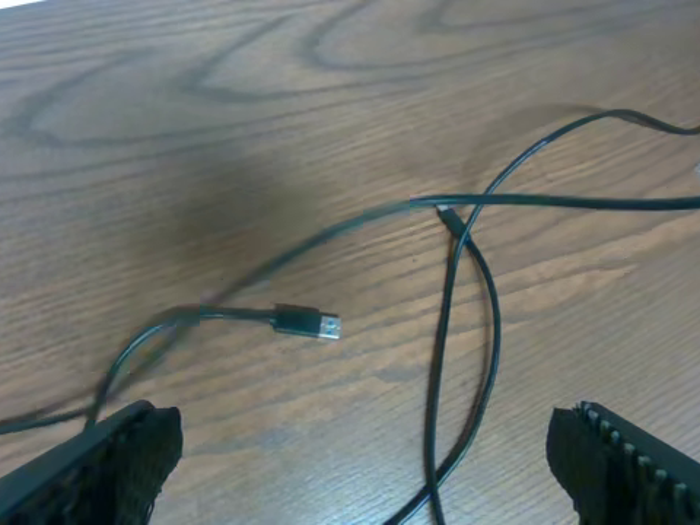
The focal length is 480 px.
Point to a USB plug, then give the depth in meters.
(308, 324), 0.290 m

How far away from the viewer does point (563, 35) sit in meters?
0.401 m

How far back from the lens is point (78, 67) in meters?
0.333 m

